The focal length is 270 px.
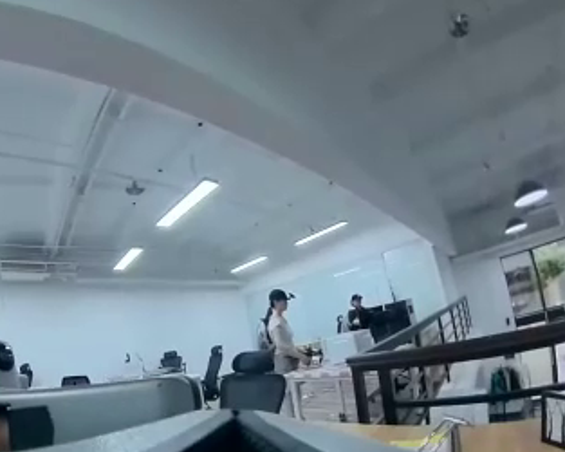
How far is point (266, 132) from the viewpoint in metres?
1.342

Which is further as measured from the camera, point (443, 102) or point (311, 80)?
point (443, 102)

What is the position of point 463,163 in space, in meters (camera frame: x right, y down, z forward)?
(3.529, -1.293, 5.034)

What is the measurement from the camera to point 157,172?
3.623 meters

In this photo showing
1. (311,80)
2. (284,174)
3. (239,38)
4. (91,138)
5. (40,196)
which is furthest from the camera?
(284,174)

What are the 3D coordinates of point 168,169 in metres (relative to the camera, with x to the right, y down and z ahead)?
(-1.553, -0.830, 3.601)

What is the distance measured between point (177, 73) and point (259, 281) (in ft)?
19.636

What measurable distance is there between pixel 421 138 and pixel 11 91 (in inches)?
202.42

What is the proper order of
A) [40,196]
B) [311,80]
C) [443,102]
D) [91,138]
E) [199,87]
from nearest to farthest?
[199,87] → [311,80] → [91,138] → [40,196] → [443,102]

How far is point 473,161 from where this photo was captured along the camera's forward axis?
16.433 ft

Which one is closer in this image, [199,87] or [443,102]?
[199,87]

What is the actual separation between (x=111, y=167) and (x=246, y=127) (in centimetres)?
284.0

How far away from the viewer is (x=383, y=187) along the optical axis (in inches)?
89.35

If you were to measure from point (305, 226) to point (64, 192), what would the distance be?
4903mm

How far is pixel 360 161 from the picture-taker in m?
1.958

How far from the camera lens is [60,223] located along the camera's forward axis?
351.7 centimetres

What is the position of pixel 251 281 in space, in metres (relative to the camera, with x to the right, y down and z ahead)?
(-0.731, 1.330, 6.483)

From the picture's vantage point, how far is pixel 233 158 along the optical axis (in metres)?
3.818

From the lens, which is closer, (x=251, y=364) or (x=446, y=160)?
(x=251, y=364)

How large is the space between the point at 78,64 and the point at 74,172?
2735 millimetres

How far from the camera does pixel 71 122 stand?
2.176 m

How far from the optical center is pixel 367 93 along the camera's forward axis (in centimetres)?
320.1

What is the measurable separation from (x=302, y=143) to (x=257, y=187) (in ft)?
10.595
